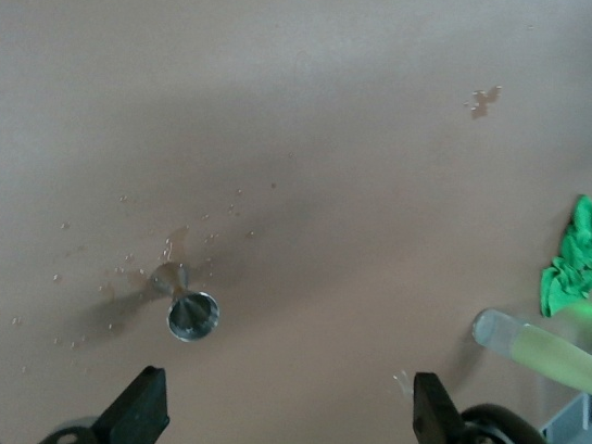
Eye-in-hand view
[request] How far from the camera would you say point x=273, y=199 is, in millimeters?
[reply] Its depth is about 534 mm.
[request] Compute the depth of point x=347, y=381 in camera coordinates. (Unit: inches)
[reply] Close to 25.5 in.
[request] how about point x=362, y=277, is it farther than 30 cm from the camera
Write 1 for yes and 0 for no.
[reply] 1
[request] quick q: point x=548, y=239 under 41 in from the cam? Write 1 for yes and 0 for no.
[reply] 1
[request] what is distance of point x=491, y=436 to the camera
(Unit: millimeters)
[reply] It's 101 mm away.
